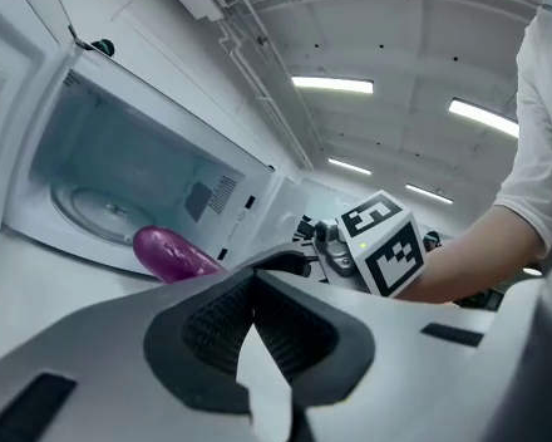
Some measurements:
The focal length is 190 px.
### How much further away from here is point <405, 64> than point <166, 108>?
1) 1.74 m
2) 2.93 m
3) 8.35 m
4) 4.95 m
1)

### Given point <257, 232> and point <247, 35>, return the one farther from the camera.
1) point <247, 35>
2) point <257, 232>
1)

### Say the depth of point <290, 101>.
1) 16.67 m
2) 7.86 m
3) 3.71 m
3)

### Report the point-to-point distance between point <318, 177> and point <405, 64>.
1) 2.05 m
2) 1.04 m
3) 8.08 m
4) 4.08 m
4)

### Point <166, 108> is how far from point <257, 232>?
1) 0.51 m
2) 0.15 m
3) 0.22 m
4) 0.34 m
3)

